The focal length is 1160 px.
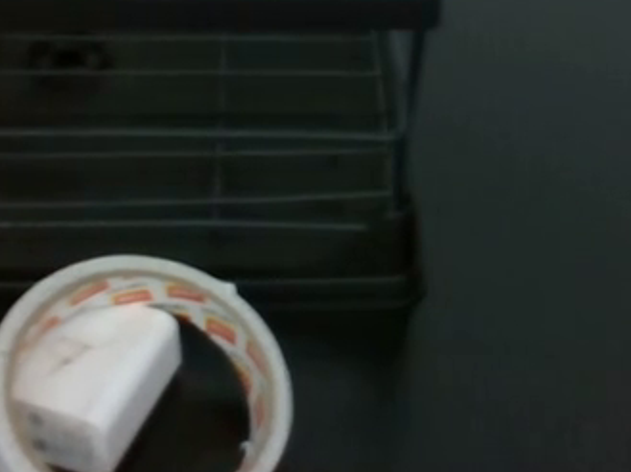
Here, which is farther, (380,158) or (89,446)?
(380,158)

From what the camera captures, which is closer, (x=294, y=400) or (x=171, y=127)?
(x=294, y=400)

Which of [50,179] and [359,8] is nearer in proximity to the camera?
[359,8]

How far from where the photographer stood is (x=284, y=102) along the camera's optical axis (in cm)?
54.3

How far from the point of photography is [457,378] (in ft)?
1.393

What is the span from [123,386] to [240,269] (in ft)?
0.283

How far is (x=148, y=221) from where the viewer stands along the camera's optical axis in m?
0.468

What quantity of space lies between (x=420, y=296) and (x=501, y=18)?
0.727ft

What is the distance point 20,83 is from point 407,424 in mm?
255

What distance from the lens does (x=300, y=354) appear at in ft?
1.413

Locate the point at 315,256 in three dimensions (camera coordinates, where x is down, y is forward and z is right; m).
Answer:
(0.008, 0.457, 0.000)

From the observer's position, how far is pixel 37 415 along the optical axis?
1.217 feet

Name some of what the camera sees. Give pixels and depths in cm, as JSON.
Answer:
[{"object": "white plug adapter", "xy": [96, 386], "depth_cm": 37.7}]

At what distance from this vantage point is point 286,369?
42.5cm

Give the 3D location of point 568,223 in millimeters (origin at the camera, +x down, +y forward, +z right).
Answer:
(-5, 493, 107)

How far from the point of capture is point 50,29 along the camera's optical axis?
368mm

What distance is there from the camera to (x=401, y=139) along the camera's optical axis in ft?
1.469

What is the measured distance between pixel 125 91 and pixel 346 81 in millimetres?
105
